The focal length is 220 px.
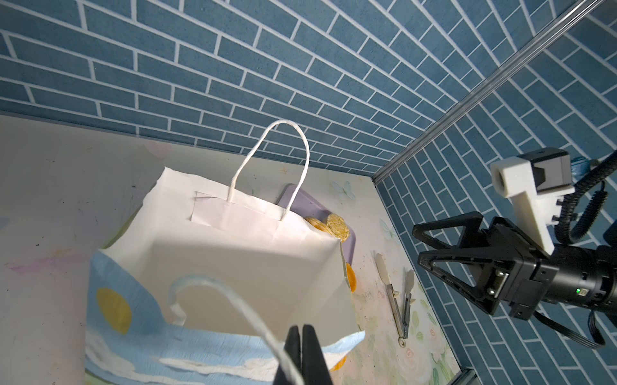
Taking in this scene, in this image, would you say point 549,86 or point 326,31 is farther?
point 549,86

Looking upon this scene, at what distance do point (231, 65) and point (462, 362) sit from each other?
108.2 centimetres

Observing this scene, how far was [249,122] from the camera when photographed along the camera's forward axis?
562 mm

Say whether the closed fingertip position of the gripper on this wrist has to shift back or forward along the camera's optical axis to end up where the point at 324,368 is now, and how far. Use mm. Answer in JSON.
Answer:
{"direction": "back", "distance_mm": 25}

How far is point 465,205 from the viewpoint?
2.468 feet

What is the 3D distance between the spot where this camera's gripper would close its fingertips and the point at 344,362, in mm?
496

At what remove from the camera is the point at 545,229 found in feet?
0.66

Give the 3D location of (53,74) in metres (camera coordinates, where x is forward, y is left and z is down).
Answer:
(0.374, 0.425, -0.222)

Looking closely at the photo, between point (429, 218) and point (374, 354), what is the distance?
53.2 cm

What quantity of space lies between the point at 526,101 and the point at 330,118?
573mm

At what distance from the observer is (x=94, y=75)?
1.283ft

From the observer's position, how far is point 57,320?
302 mm

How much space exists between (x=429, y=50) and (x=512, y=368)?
875mm

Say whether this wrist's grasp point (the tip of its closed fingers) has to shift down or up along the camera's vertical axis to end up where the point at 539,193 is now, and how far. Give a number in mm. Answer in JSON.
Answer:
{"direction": "up", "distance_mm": 66}

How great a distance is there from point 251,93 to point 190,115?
15.0 cm

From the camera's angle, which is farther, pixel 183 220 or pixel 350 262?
pixel 350 262

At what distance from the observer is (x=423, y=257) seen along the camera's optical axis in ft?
0.80

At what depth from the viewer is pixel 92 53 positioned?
366 mm

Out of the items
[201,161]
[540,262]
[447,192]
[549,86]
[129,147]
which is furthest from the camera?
[447,192]

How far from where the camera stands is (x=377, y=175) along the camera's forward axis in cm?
99.8

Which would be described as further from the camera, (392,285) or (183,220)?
(392,285)

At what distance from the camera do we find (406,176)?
0.92 meters

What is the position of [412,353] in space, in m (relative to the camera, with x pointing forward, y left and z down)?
(0.623, -0.324, 0.385)

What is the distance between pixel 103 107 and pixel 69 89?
5.0 centimetres

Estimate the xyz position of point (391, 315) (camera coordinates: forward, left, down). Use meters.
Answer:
(0.648, -0.273, 0.293)

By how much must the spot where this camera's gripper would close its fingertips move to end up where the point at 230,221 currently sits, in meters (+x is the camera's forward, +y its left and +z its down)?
(0.124, 0.069, -0.041)

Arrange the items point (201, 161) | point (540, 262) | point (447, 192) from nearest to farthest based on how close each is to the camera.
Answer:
point (540, 262) → point (201, 161) → point (447, 192)
